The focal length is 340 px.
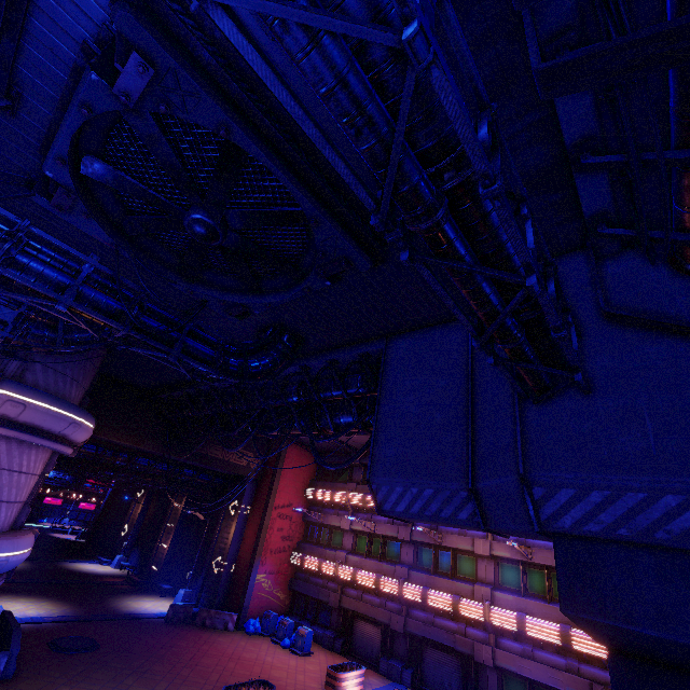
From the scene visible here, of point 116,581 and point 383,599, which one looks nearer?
point 383,599

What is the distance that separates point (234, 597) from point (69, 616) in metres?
9.41

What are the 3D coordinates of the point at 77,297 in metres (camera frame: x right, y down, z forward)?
(-5.91, -1.06, 7.61)

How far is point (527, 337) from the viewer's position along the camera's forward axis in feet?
18.0

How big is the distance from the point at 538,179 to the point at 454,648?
22578 mm

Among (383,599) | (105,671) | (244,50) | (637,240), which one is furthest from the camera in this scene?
(383,599)

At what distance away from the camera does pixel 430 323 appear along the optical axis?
10.4m

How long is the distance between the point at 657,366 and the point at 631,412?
2.80 ft

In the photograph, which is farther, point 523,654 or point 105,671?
point 523,654

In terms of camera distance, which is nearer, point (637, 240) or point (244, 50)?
point (244, 50)

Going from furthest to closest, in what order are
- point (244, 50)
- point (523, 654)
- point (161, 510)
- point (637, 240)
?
1. point (161, 510)
2. point (523, 654)
3. point (637, 240)
4. point (244, 50)

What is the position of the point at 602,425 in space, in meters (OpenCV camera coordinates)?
(4.11, 1.28, 5.51)

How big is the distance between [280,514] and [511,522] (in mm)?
23848

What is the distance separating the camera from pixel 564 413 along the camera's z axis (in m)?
5.92

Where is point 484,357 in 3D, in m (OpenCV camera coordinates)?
(3.38, 0.30, 8.35)

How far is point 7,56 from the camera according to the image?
5.30m

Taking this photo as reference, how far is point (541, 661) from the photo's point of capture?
16.1m

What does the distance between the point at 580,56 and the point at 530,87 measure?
2.43 metres

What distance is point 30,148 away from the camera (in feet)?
23.7

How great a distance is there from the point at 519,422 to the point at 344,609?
23644 mm

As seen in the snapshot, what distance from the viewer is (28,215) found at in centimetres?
914

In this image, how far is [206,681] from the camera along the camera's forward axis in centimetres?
1525

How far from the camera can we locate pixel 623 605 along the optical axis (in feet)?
16.6
